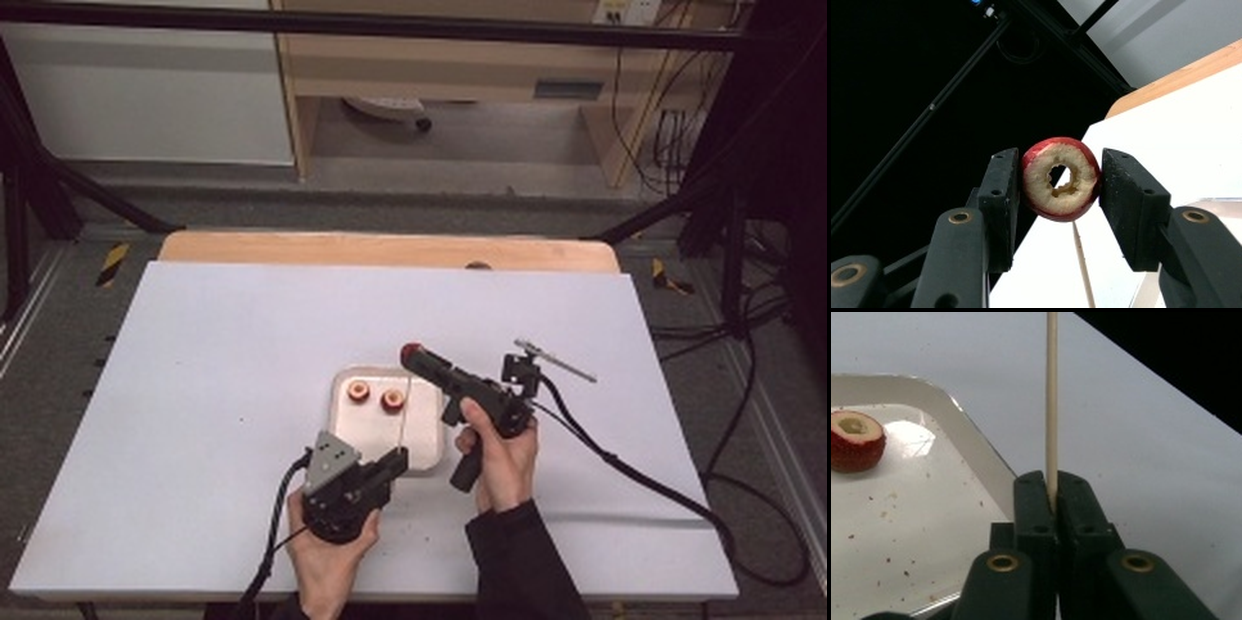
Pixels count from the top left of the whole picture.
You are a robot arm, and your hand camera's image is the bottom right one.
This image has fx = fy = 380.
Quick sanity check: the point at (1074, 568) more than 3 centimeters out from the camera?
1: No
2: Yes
2
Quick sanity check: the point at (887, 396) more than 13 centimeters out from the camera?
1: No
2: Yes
2
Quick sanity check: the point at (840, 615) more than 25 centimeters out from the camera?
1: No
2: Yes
1
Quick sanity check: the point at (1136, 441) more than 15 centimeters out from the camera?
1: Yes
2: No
1
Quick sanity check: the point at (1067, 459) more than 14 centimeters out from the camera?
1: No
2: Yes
2
